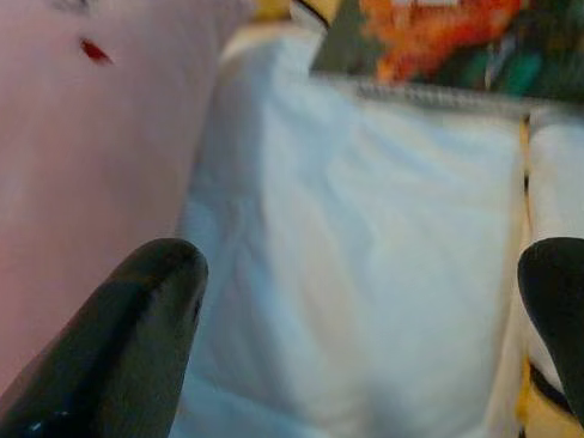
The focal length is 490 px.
Prompt: Let me know the depth of the surface at (511, 43).
Response: about 23.2 cm

Prompt: The surface at (521, 379) and the surface at (166, 19): how much farther off is the second one?
Response: about 6.3 cm

Prompt: How far from the camera would you say the surface at (105, 120) is?
Response: about 17.5 cm

Prompt: Tell me: the surface at (147, 78) or the surface at (40, 83), which is nearer the camera?
Response: the surface at (40, 83)

Prompt: Estimate depth: the surface at (53, 62).
Response: about 17.1 cm

